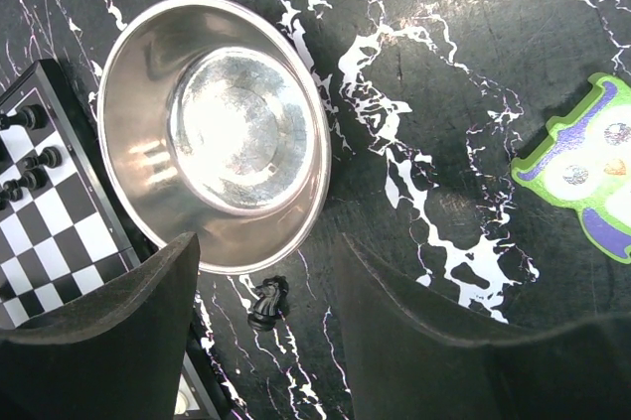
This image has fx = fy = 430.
Which half of the picture would contain the part of the round shiny steel bowl seen at 215,142, left or right, after a flip that keeps the top and bottom edges where they are?

right

Using a depth slice that isolates whichever of the pawn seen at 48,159 and the green owl toy is nearer, would the slice exclude the green owl toy?

no

Suppose a person claims the green owl toy is farther from the lens than the pawn. Is that person wrong or right?

wrong

In the camera's view, which direction should the gripper travel to get farther from the green owl toy, right or left?

left

If the gripper were directly over the pawn but should be over the green owl toy, which way should it shift to correct the error, left or right?

right

